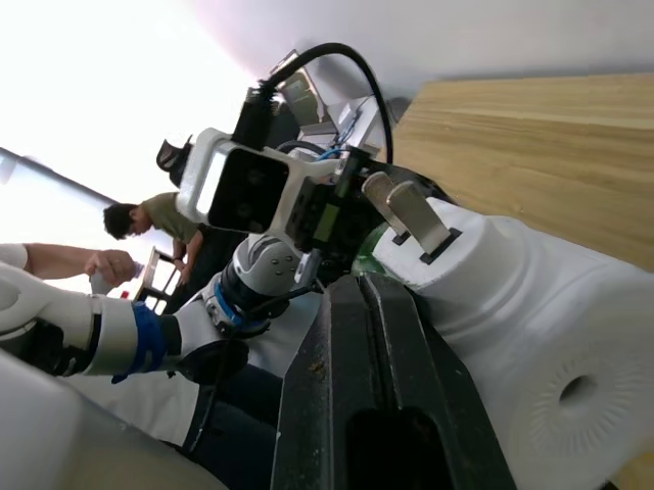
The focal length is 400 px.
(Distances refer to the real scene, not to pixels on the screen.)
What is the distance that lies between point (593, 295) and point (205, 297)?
362 millimetres

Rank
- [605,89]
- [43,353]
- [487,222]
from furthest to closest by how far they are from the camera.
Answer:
[605,89]
[43,353]
[487,222]

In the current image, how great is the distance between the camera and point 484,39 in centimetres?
54.9

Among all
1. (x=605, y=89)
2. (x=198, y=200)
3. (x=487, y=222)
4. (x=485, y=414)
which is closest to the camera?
(x=485, y=414)

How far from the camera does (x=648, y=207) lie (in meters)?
0.302

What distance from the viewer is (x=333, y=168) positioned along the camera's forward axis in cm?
21.4

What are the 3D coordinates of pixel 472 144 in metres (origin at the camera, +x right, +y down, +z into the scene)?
(0.192, -0.132, 0.524)

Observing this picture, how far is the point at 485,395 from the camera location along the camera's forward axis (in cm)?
7.7

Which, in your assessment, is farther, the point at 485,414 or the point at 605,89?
the point at 605,89

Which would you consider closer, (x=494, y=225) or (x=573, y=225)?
(x=494, y=225)

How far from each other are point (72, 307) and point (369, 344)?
0.322 meters

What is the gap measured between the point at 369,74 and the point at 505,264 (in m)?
0.207

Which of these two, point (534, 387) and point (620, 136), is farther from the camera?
point (620, 136)

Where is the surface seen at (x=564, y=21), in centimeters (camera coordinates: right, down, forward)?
(25.6, -24.1, 42.5)

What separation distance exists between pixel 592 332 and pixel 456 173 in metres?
0.478

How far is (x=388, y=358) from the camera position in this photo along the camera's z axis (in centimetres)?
6.3

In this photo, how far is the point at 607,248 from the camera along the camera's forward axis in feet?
1.032

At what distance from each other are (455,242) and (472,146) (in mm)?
485

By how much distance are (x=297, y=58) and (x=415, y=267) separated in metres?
0.159

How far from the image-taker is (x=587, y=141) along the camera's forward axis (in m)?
0.375

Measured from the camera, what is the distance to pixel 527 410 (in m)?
0.083

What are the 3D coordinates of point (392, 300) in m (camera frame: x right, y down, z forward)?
(0.012, 0.011, 0.076)

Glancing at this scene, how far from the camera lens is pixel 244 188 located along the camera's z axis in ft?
0.632
